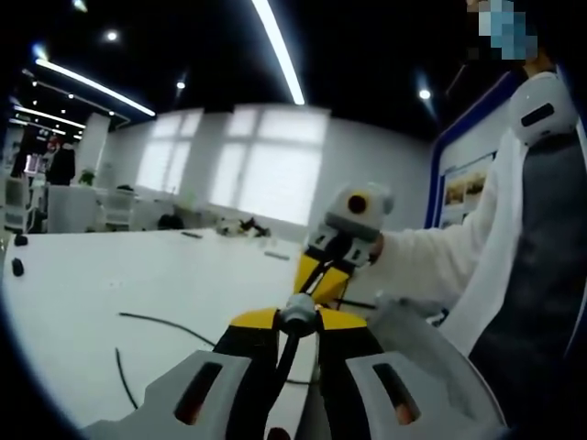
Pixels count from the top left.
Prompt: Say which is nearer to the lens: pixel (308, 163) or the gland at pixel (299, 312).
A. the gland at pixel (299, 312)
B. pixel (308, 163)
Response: A.

